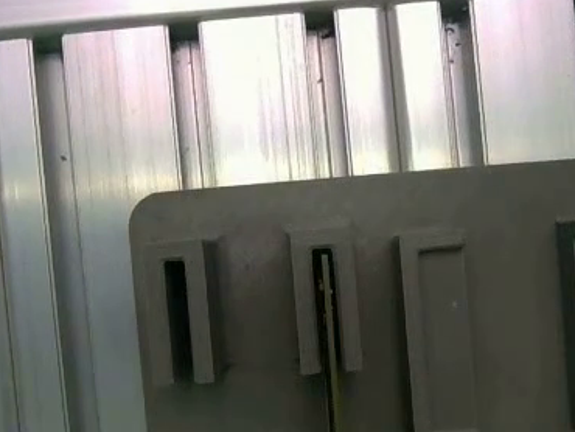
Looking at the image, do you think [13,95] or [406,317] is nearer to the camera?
[406,317]

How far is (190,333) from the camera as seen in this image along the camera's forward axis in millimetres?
156

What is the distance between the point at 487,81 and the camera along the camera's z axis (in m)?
0.182

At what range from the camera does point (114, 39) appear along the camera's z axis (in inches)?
7.24

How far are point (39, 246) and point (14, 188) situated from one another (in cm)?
1.8

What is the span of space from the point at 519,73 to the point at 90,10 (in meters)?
0.127

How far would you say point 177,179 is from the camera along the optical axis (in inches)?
7.13

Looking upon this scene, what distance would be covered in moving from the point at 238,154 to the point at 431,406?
0.089 metres

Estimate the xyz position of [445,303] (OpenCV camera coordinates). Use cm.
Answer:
(4.2, 2.3, 16.1)

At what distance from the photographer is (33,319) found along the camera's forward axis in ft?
0.590

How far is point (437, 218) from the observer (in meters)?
0.171

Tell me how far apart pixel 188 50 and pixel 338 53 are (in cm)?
4.4

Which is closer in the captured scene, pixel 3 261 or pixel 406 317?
pixel 406 317

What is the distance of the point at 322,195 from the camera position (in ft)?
0.567

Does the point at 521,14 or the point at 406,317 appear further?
the point at 521,14

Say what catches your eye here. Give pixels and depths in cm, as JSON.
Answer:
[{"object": "grey slotted holder", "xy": [306, 327], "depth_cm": 15.0}]

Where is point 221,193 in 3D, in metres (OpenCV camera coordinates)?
(-0.018, -0.006, 0.173)

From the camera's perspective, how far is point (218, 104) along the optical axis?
0.598 ft
